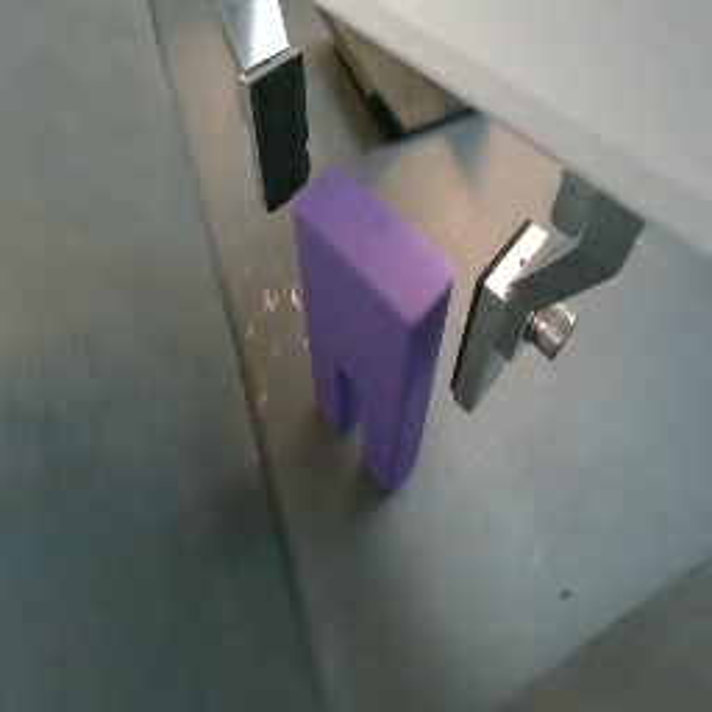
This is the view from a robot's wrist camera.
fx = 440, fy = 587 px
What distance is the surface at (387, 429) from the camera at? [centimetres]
Somewhere near 17 centimetres.
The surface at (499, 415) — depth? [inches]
I'd estimate 9 inches.
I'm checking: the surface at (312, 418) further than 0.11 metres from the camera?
yes
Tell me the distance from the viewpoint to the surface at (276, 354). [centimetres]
About 24 centimetres from the camera.
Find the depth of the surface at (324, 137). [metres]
Estimated at 0.31 metres.
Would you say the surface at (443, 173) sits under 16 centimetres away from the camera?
no
